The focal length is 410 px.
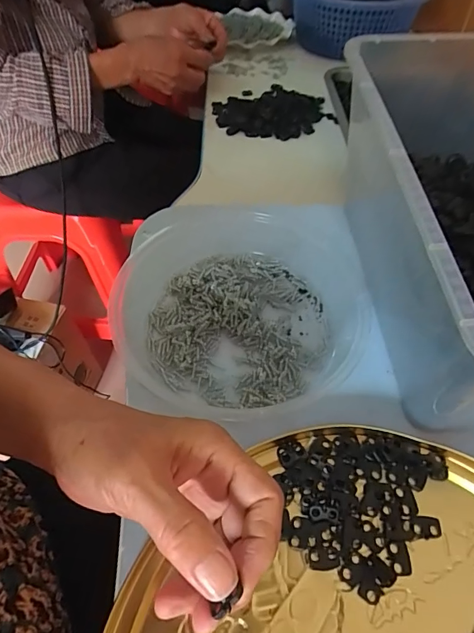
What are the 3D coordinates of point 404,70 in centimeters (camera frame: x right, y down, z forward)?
(14.5, -21.4, 36.0)

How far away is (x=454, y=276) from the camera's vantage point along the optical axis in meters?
0.190

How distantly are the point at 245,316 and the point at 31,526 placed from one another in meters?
0.241

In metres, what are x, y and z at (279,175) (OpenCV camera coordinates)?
(0.062, -0.207, 0.609)

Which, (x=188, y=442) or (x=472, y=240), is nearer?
(x=188, y=442)

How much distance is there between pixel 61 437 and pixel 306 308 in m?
0.221

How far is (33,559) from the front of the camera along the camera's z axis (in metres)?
0.307

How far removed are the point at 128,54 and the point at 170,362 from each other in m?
0.578

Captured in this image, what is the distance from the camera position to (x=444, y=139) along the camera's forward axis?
0.459 meters

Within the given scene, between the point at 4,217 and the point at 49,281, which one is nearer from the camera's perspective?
the point at 4,217

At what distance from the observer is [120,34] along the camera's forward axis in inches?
30.52

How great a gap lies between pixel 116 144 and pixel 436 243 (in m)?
0.709

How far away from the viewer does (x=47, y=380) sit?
9.67 inches

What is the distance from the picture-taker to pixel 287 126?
668mm

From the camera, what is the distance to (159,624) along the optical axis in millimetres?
232

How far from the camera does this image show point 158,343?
33.4 centimetres

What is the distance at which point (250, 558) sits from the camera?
185 millimetres

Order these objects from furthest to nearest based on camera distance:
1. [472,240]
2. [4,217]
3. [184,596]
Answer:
[4,217] > [472,240] > [184,596]

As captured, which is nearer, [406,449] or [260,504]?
[260,504]

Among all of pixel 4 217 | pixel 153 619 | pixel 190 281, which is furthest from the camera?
pixel 4 217

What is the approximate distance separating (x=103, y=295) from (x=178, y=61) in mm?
534

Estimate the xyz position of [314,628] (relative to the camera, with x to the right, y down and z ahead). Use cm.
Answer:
(4.3, 17.5, 23.3)

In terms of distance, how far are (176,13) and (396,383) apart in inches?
30.06
